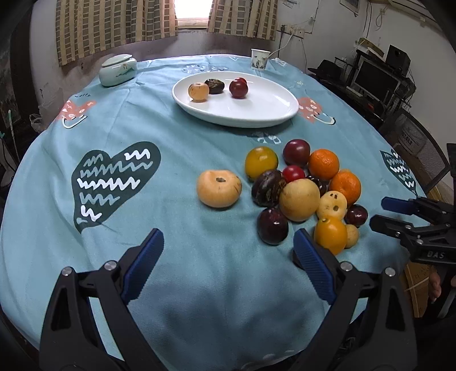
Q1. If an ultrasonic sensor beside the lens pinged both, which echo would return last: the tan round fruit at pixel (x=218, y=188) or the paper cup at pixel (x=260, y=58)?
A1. the paper cup

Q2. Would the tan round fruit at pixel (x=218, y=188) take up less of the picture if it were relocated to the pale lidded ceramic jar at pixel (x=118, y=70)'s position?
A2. yes

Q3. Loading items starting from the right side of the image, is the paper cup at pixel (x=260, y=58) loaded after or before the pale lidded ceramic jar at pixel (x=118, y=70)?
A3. before

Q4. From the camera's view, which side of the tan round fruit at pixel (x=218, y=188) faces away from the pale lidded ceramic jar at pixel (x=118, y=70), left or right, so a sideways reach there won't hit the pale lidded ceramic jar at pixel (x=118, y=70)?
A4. right

